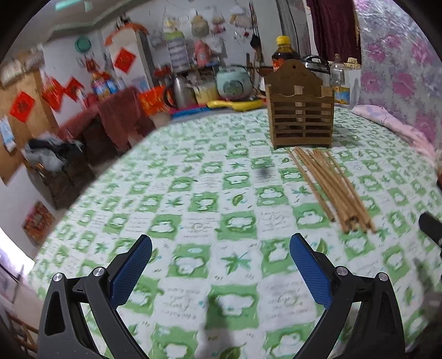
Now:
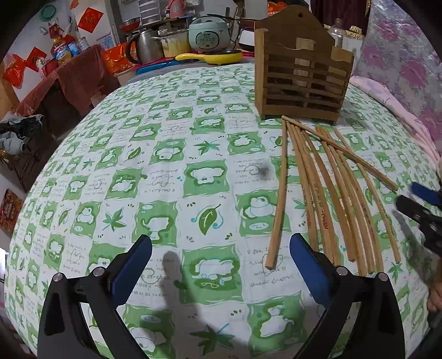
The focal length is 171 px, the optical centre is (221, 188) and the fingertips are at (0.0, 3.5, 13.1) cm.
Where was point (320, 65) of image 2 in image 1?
[310, 103]
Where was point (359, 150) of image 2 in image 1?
[347, 161]
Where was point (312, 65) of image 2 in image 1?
[304, 104]
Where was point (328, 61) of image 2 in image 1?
[314, 99]
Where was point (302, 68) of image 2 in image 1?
[298, 108]
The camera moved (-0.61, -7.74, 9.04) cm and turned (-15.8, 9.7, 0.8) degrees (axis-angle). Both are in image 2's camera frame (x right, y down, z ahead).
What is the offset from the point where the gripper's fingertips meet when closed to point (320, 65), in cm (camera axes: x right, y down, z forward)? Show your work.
Same point in image 1: (310, 103)
Lens distortion: too large to triangulate
Depth ≈ 16.1 cm
Right of the camera ≈ 13.9 cm
Down from the camera ≈ -17.4 cm
Offset = (right, down, depth) − fingertips = (13.9, -17.4, 16.1) − (0.0, 3.5, 13.1) = (13.9, -20.9, 3.0) cm
Would the fingertips close on that exact spot? no
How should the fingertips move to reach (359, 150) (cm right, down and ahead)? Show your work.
Same point in image 1: (347, 161)
Lens distortion: too large to triangulate
Depth ≈ 19.2 cm
Right of the camera ≈ 20.9 cm
Down from the camera ≈ -5.8 cm
Offset = (right, down, depth) − fingertips = (20.9, -5.8, 19.2) − (0.0, 3.5, 13.1) = (20.9, -9.3, 6.1) cm
Would the fingertips close on that exact spot? no
